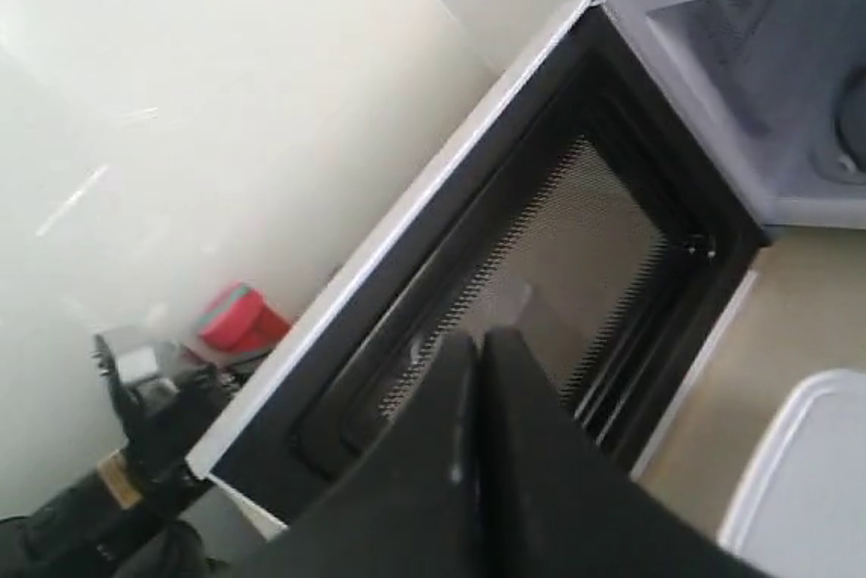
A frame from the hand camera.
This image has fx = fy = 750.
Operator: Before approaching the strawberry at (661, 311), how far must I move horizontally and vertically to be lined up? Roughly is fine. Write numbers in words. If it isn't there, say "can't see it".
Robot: can't see it
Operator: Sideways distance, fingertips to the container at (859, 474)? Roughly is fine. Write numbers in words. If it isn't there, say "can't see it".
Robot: One hundred eighty-four millimetres right.
